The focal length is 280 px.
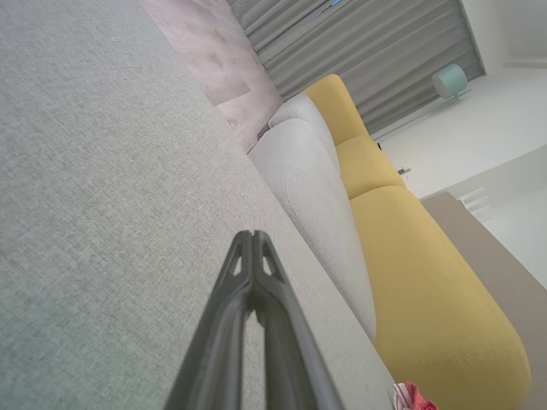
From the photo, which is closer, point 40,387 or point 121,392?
point 40,387

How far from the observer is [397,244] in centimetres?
119.6

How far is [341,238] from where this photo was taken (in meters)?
0.802

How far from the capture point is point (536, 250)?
150.5 centimetres

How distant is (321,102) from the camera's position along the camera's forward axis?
2.745m

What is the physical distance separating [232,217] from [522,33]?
3.935 meters

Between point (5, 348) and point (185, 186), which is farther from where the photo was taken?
point (185, 186)

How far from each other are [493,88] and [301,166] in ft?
9.933

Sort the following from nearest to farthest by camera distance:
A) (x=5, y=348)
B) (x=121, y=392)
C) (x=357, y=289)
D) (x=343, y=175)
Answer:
(x=5, y=348)
(x=121, y=392)
(x=357, y=289)
(x=343, y=175)

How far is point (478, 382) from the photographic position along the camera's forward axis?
2.393ft

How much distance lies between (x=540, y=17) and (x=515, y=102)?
92.8 centimetres

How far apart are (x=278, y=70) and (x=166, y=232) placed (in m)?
3.658

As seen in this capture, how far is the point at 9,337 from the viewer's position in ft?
0.288

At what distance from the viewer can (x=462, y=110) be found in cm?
278.2

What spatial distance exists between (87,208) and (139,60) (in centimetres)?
18.3

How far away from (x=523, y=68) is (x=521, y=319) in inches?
117.60

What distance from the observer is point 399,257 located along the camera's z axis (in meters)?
1.126

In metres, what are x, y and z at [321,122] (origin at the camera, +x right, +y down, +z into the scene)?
(0.374, -0.648, 2.262)

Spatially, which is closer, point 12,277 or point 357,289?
point 12,277

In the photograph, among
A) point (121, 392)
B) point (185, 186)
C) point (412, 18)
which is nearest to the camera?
point (121, 392)

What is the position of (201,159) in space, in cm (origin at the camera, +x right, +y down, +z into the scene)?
(-6.8, -4.3, 26.0)

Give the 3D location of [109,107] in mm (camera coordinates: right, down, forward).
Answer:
(-112, -67, 183)

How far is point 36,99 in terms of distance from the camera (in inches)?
5.38
